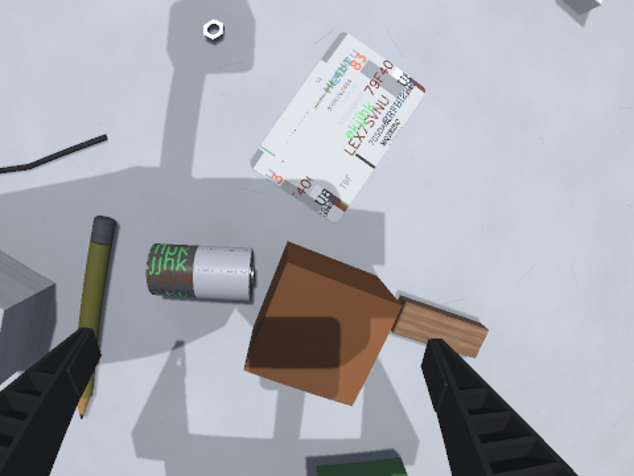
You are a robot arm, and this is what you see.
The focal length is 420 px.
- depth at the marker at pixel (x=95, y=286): 20 cm
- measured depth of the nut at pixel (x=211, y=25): 19 cm
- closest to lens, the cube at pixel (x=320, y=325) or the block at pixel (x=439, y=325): The cube
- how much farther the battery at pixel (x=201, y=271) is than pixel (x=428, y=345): 8 cm
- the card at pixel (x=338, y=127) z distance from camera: 21 cm
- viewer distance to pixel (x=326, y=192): 21 cm
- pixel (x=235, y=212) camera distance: 21 cm
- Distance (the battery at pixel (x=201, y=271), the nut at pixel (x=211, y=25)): 12 cm
